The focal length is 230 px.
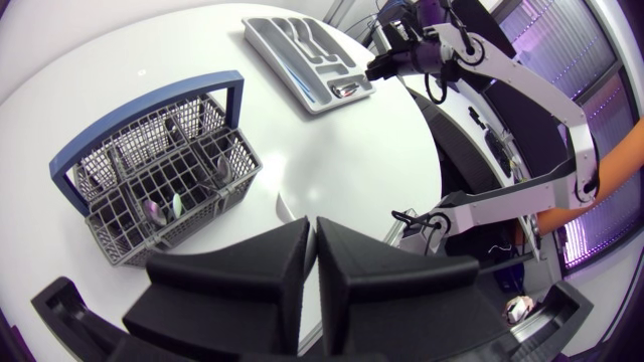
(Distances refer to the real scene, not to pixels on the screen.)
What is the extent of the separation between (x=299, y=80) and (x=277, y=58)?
88 millimetres

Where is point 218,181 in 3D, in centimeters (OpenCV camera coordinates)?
(-10.4, 1.9, 23.8)

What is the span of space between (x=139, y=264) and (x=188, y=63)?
44.0 cm

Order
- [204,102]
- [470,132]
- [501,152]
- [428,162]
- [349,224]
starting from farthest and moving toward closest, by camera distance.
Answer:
[501,152]
[470,132]
[428,162]
[349,224]
[204,102]

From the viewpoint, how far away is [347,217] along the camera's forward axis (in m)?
0.44

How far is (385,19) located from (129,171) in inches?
55.87

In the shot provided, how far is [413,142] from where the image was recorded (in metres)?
0.67

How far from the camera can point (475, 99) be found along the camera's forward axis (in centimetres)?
144.1

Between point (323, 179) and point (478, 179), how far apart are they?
85.08 inches

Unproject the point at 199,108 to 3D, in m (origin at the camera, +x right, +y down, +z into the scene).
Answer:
(-0.167, -0.083, 0.301)

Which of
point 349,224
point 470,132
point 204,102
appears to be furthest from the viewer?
point 470,132

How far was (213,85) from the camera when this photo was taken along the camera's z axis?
0.18 m

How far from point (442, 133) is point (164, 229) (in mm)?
2273

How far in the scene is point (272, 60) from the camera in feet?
1.72

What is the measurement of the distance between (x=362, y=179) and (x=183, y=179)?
1.222ft

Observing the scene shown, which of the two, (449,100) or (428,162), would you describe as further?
(449,100)

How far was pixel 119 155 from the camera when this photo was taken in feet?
0.64

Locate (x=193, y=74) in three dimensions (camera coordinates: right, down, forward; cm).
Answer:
(-26.8, -20.1, 43.7)

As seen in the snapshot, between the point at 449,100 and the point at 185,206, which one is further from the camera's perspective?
the point at 449,100

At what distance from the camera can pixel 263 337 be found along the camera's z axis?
0.098ft

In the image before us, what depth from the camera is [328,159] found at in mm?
483

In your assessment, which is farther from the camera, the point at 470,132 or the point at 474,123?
the point at 474,123

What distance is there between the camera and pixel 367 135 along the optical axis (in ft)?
1.91
